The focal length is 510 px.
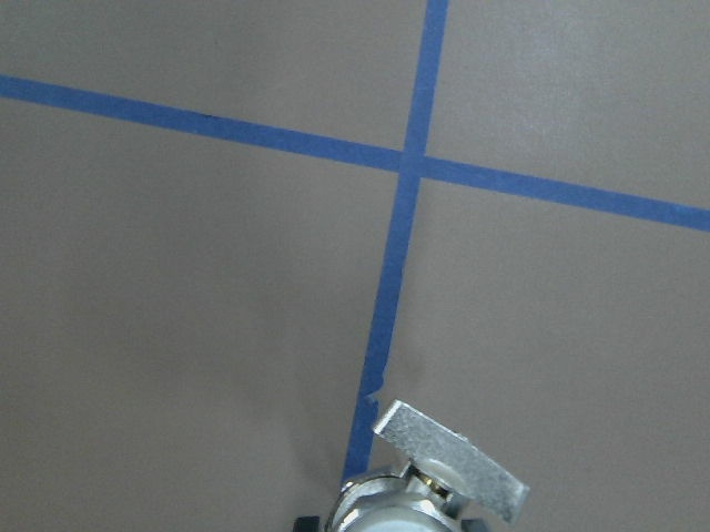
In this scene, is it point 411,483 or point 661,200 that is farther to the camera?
point 661,200

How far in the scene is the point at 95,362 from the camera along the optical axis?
223 millimetres

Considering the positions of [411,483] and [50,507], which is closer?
[411,483]

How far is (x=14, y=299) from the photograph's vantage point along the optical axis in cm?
22.5

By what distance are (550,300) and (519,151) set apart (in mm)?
70

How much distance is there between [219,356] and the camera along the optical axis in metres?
0.23

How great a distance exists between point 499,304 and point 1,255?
8.74 inches

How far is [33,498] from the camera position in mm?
217

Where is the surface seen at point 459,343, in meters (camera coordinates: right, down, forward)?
(0.046, 0.033, 0.228)

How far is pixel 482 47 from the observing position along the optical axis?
241 mm

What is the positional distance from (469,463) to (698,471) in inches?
5.00

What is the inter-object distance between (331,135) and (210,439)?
14.5cm

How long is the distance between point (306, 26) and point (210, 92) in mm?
55

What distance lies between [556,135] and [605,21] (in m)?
0.06

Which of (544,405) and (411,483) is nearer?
(411,483)

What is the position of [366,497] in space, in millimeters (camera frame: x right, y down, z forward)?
(4, 72, 162)

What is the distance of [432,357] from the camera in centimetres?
22.7

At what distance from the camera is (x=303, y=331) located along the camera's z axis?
0.23m

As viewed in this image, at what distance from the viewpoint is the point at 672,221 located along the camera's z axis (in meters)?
0.24

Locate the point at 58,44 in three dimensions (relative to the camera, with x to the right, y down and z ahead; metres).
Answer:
(-0.137, -0.103, 0.236)

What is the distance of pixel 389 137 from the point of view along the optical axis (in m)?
0.24
